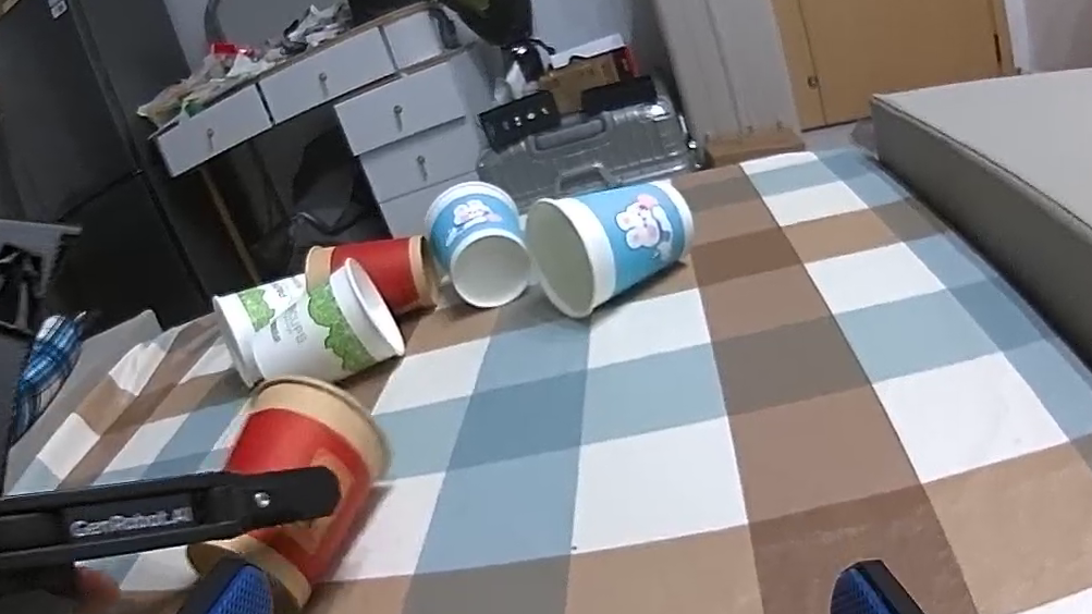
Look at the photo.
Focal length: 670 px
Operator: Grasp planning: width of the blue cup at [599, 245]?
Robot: ~5.9 centimetres
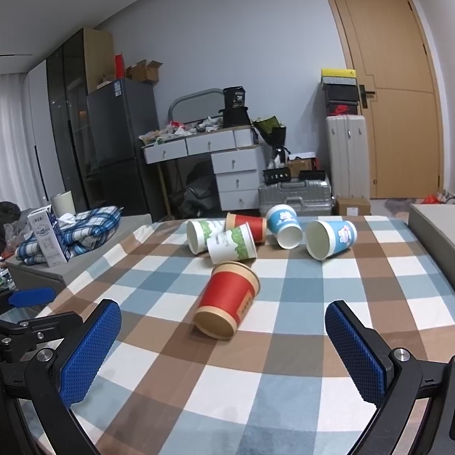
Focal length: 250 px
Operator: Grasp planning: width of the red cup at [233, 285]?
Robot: ~5.9 centimetres
